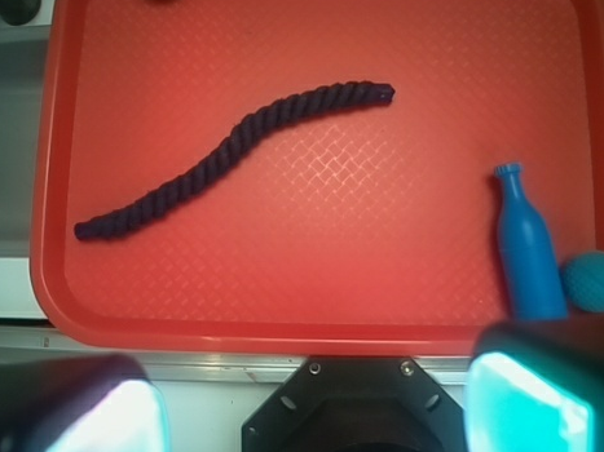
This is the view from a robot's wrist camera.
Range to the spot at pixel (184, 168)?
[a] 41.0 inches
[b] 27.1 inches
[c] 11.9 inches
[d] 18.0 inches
c
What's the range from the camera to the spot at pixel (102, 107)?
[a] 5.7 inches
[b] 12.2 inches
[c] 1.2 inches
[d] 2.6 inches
b
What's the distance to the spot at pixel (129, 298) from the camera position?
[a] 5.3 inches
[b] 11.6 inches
b
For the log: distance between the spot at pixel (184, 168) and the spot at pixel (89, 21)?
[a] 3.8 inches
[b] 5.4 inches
b
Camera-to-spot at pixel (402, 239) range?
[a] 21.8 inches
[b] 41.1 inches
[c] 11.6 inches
c
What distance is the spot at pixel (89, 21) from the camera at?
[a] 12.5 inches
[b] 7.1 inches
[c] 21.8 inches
a
